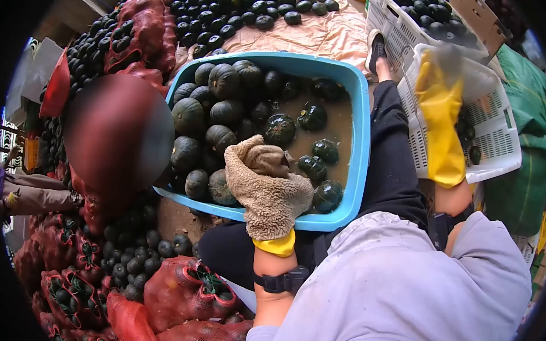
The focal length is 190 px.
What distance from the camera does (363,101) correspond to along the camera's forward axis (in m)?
0.407

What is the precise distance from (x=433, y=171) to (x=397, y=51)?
25.65 inches

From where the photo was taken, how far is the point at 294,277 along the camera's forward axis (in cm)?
28.1

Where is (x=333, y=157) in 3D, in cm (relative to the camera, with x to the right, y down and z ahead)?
(16.5, -3.7, 49.2)

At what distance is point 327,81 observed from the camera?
0.487 metres

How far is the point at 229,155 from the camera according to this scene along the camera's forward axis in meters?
0.367

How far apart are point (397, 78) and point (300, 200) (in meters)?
0.745

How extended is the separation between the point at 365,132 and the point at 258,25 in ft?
2.819

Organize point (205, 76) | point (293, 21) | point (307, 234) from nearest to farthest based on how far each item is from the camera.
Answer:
1. point (307, 234)
2. point (205, 76)
3. point (293, 21)

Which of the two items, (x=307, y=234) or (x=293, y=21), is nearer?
(x=307, y=234)

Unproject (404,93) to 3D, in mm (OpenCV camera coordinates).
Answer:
(500, -299, 540)

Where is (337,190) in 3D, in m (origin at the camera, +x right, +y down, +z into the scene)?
(0.166, 0.051, 0.458)

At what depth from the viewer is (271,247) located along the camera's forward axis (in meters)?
0.312

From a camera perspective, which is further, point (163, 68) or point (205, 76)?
point (163, 68)

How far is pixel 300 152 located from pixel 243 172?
0.724ft

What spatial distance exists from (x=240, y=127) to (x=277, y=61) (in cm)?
22.6

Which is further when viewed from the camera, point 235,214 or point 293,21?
point 293,21

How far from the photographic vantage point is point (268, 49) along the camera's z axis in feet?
2.604

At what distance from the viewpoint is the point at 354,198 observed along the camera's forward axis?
392mm

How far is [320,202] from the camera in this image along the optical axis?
18.20 inches

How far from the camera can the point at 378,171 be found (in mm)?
458

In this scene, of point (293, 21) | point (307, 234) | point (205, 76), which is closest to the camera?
point (307, 234)

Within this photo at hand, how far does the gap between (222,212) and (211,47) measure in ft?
2.940
